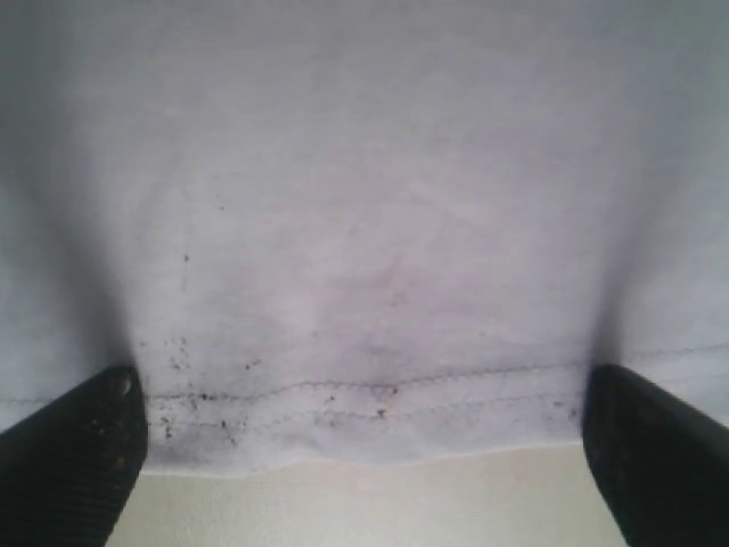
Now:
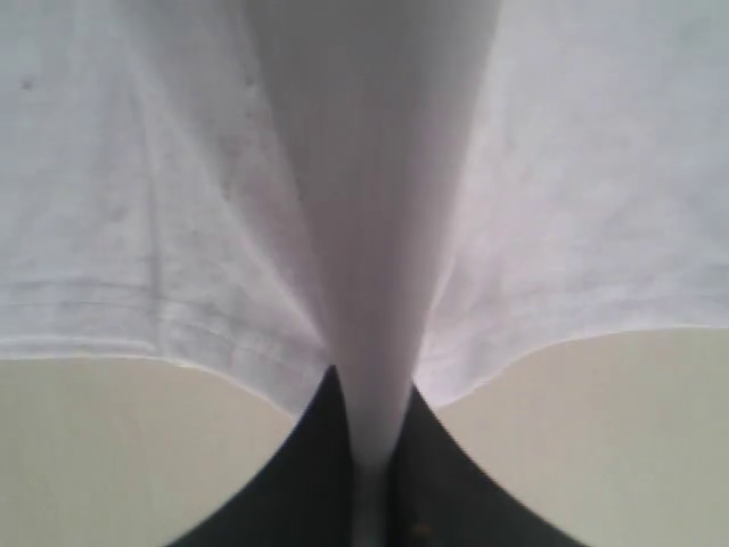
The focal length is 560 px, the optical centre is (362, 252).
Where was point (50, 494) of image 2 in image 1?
out of view
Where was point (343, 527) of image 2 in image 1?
on the gripper
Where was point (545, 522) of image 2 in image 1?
on the gripper
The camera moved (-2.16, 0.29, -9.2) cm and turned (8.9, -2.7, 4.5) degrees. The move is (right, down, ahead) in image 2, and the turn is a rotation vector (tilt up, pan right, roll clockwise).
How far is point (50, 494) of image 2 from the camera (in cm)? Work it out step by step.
Same point in image 1: out of view, so can't triangulate
Depth ≈ 23.1 cm
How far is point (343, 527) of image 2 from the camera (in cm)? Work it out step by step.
Same point in image 1: it moves with the camera, so can't triangulate
Depth ≈ 6.7 cm
